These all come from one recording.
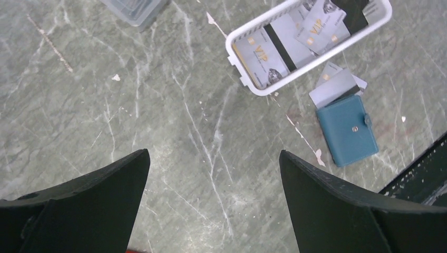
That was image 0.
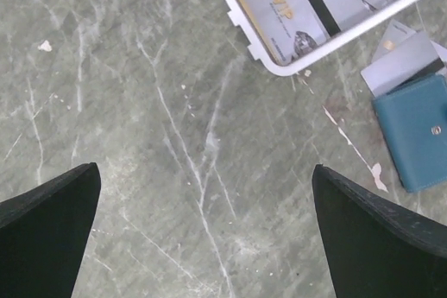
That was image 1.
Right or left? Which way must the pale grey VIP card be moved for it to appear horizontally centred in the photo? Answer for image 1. left
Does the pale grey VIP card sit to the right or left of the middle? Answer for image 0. right
